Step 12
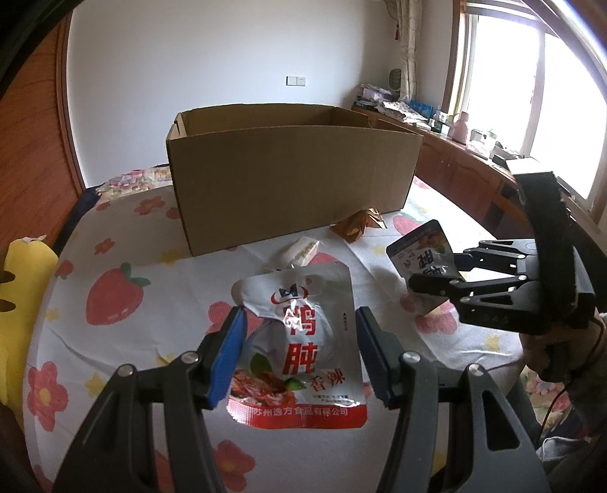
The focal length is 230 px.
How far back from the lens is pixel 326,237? 268mm.
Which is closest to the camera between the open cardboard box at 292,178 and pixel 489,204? The open cardboard box at 292,178.
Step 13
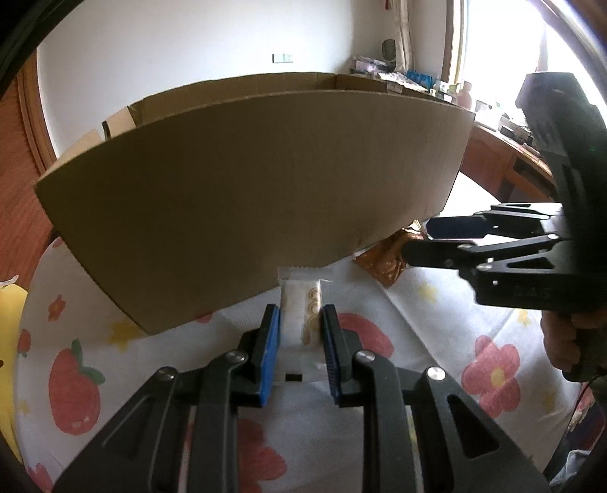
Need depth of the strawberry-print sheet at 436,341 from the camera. 131mm.
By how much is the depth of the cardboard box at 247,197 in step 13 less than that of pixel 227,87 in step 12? 1326mm.
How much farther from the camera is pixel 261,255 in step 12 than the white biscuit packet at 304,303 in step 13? 114mm.
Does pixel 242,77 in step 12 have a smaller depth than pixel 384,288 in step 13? No.
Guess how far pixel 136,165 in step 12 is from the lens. 1498mm.
